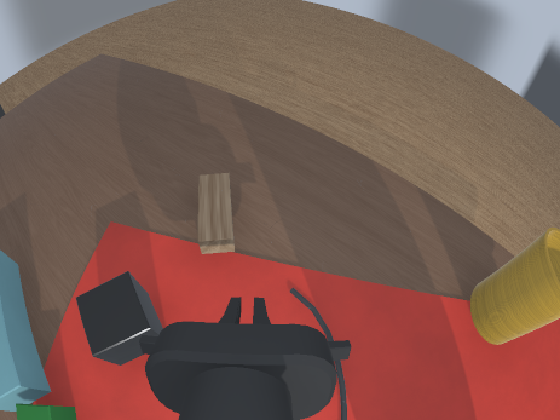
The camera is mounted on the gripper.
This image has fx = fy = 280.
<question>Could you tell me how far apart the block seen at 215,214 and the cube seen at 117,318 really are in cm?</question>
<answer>Around 11.9 cm</answer>
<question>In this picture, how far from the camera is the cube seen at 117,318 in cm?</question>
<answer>Around 15.3 cm</answer>
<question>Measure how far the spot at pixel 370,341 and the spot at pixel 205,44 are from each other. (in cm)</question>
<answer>Around 271.1 cm</answer>
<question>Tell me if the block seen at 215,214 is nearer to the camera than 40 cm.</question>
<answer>Yes</answer>
